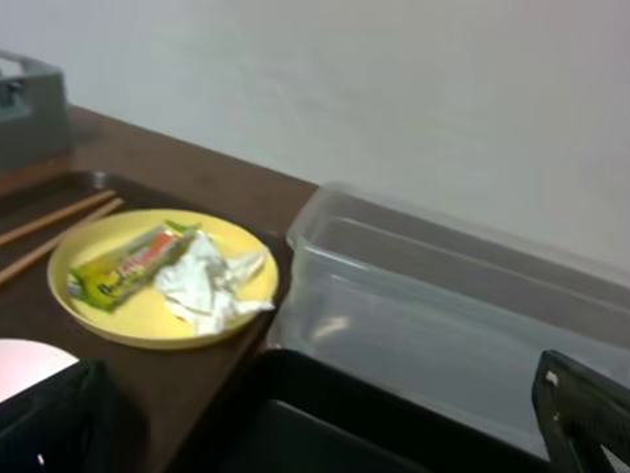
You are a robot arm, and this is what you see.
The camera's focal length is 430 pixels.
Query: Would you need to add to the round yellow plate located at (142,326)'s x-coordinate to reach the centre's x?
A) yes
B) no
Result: A
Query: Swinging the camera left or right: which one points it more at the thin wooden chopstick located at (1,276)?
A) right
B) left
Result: B
